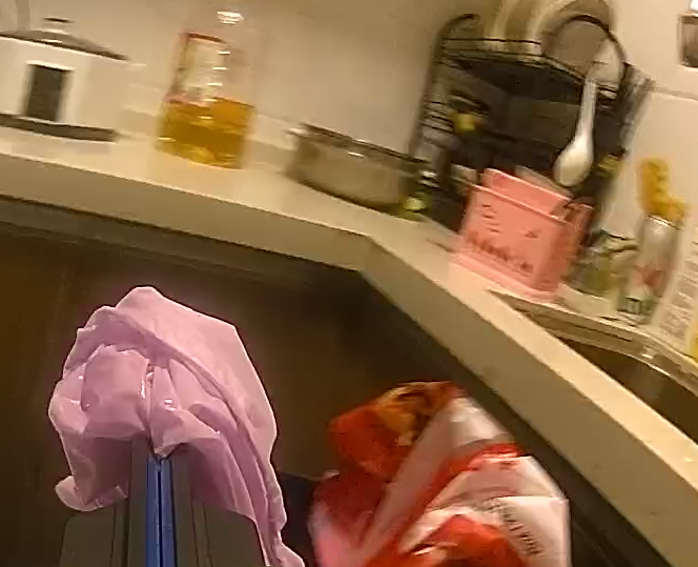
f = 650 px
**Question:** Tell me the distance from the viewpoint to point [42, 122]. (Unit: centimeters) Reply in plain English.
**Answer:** The distance from the camera to point [42, 122] is 84.6 centimeters.

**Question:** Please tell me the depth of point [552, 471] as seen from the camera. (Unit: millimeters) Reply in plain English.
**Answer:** From the lens, point [552, 471] is about 507 millimeters away.

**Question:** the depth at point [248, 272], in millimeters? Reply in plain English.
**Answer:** Measured from the camera, point [248, 272] is 811 millimeters away.

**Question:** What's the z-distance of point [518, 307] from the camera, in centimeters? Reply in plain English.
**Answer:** Point [518, 307] appears at a camera distance of 80.3 centimeters.

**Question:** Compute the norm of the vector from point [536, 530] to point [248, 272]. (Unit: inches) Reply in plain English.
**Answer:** As the crow flies, point [536, 530] to point [248, 272] is 26.6 inches.

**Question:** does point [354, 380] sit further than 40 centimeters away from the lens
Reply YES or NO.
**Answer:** YES.

